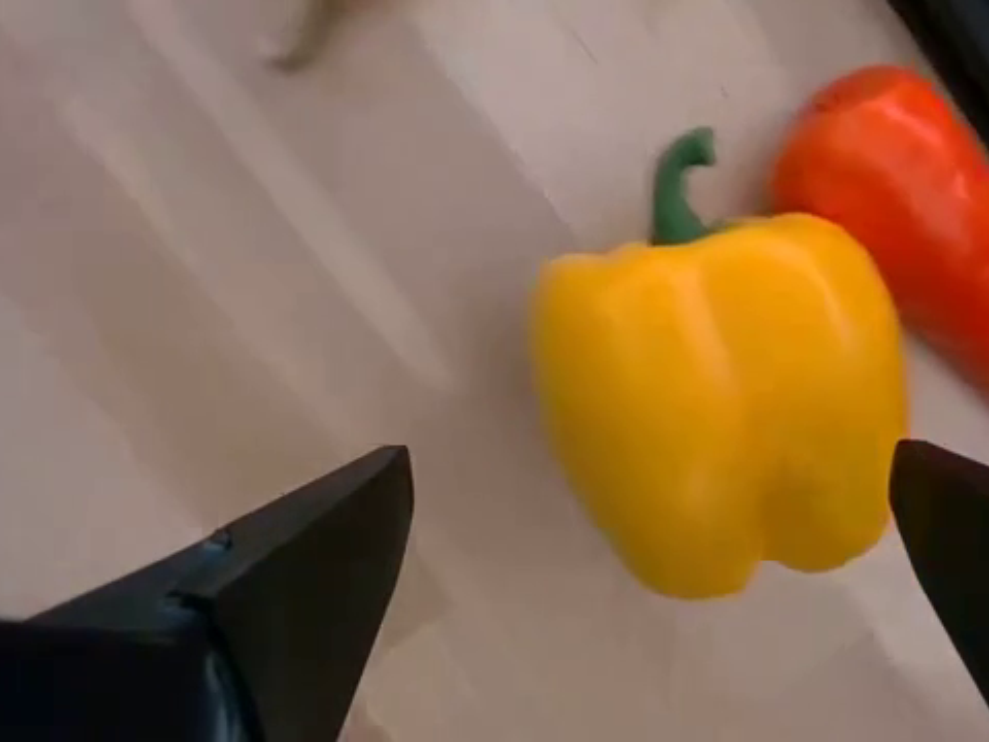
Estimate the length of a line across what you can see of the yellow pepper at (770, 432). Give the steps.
True span: about 7.4 cm
Endpoints: (599, 256), (874, 540)
Span in the image = sqrt((874 - 599)^2 + (540 - 256)^2) = 395 px
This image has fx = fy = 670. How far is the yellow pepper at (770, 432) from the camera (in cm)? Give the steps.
Distance = focal length * true span / span in the image = 670 * 7.4 / 395 = 12.6 cm
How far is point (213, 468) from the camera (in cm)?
19.6
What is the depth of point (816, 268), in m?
0.119
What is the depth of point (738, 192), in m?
0.175
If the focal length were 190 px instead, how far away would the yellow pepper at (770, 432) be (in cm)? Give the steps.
Distance = focal length * true span / span in the image = 190 * 7.4 / 395 = 3.6 cm
